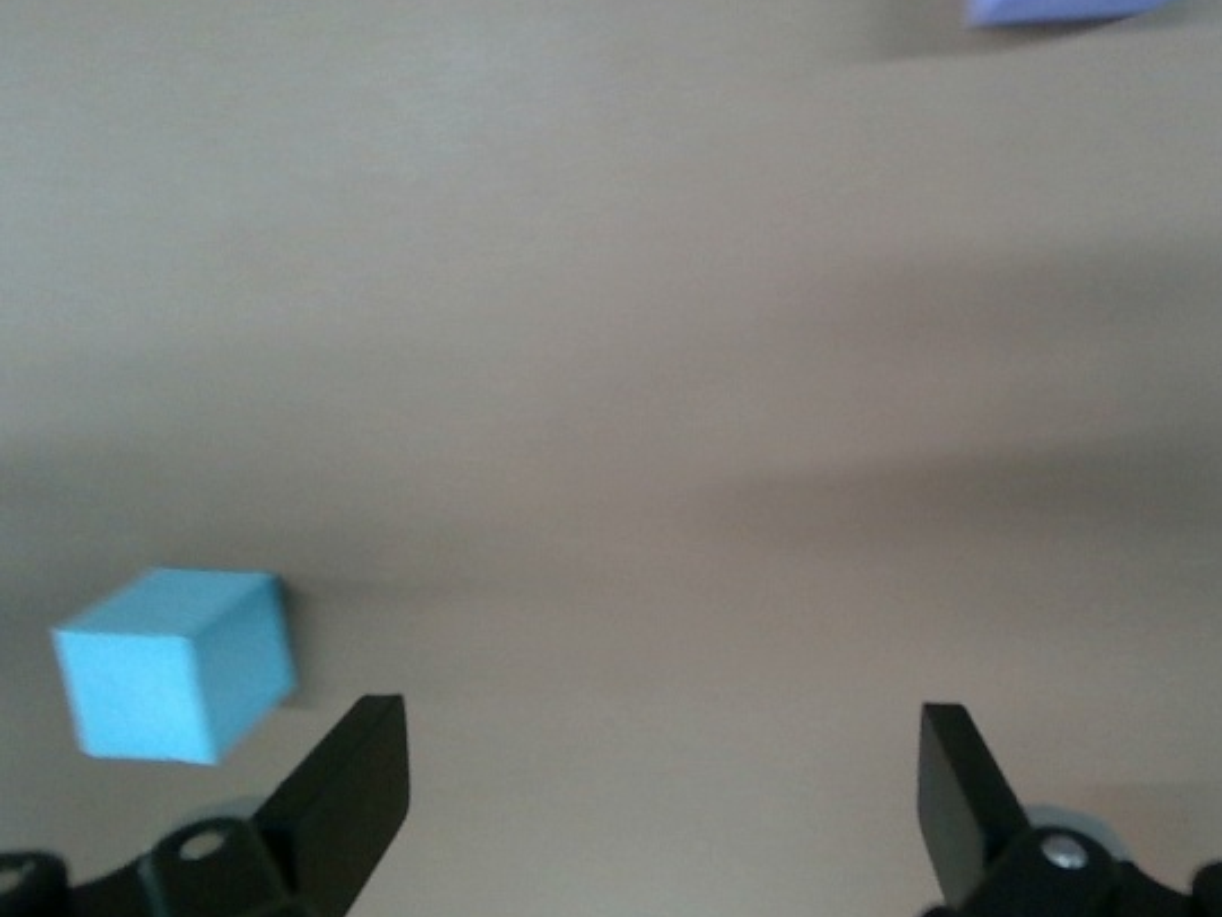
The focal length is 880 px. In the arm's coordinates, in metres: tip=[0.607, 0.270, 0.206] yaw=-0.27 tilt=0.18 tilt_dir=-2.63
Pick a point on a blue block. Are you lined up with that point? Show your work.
Blue block: at (172, 667)
Spot straight below the gripper: (760, 425)
Error right in the picture ≈ -0.241 m
Error up in the picture ≈ -0.096 m
Picture right, in the arm's axes = (cos(yaw), sin(yaw)) = (cos(-0.27), sin(-0.27)) = (0.964, -0.267)
Picture up, in the arm's axes = (-sin(yaw), cos(yaw)) = (0.267, 0.964)
Move = error right × picture right + error up × picture up = -0.241 × (0.964, -0.267) + (-0.096) × (0.267, 0.964) = (-0.258, -0.028) m
New position = tip + move = (0.607, 0.270) + (-0.258, -0.028) = (0.349, 0.242) m
Distance to move = √((-0.258)² + (-0.028)²) = 0.260 m
Lined up (within 0.02 m)? 0.260 ≥ 0.02, so no
